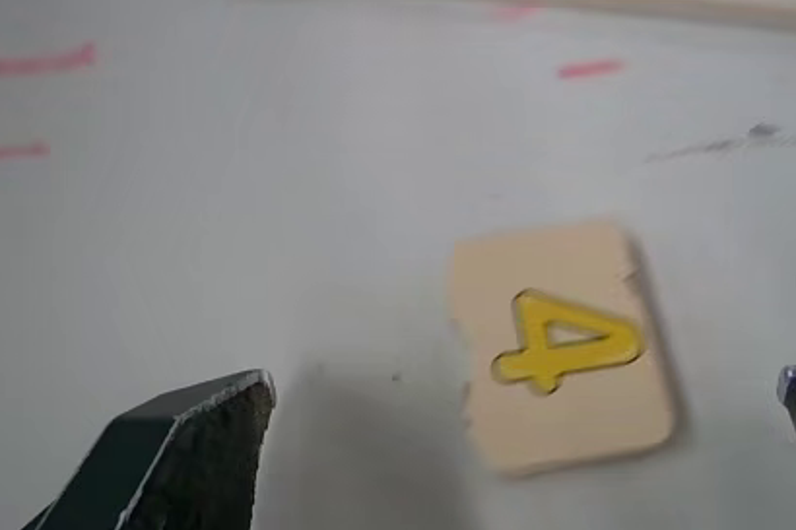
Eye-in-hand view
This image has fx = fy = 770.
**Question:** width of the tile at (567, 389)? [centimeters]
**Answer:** About 2.7 centimeters across.

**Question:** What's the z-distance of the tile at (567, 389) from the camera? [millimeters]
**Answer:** Depth: 106 millimeters.

